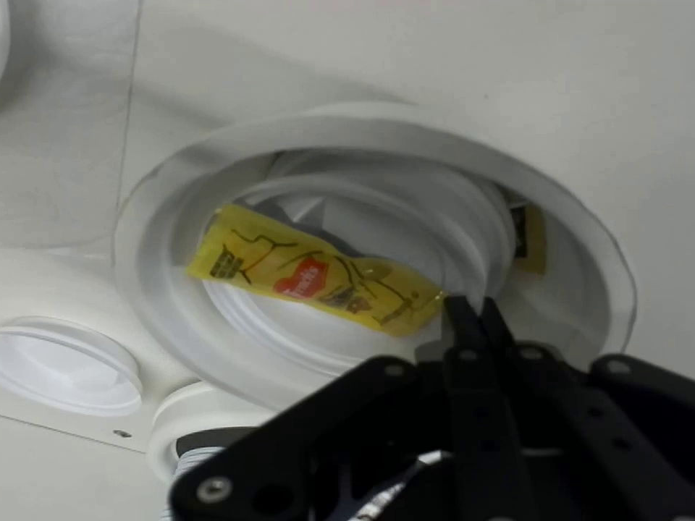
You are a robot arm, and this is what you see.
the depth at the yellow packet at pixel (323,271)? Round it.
17 centimetres
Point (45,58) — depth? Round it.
17 centimetres
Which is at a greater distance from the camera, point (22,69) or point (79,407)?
point (79,407)
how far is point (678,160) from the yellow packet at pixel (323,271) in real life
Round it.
11 centimetres
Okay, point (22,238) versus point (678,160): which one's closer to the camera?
point (678,160)
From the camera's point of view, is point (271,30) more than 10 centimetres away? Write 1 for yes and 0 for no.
1
